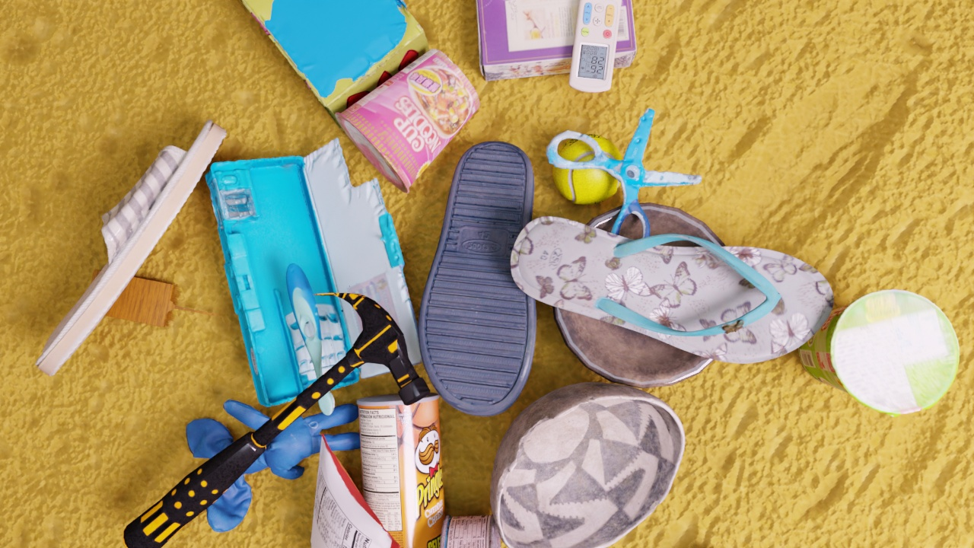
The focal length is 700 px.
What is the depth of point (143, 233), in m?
0.61
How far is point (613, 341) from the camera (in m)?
0.60
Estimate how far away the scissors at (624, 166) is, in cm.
60.1
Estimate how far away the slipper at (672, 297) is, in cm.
56.7
